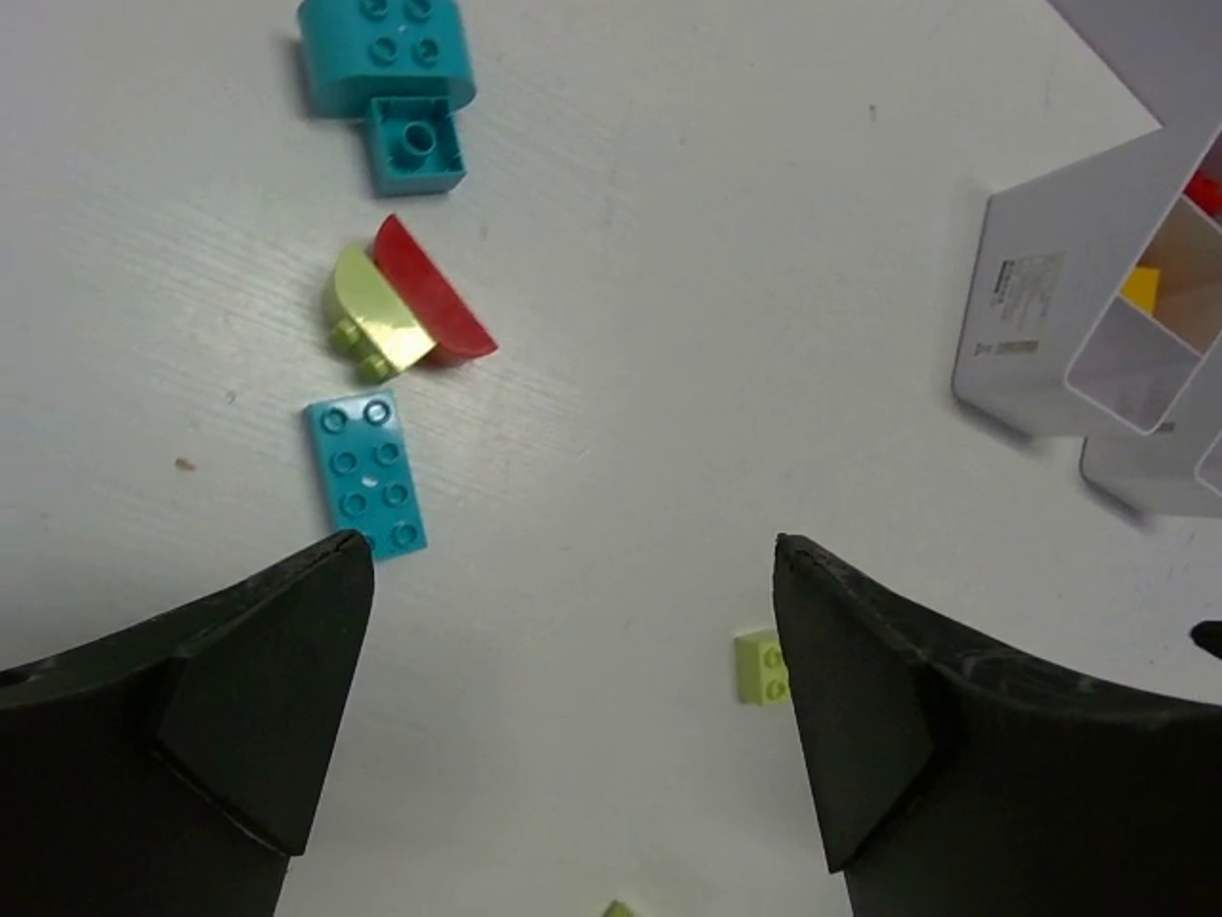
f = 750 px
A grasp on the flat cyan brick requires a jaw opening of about 1.3 inches.
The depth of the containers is 17.0 inches.
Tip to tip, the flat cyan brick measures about 2.5 inches.
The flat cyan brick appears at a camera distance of 11.2 inches.
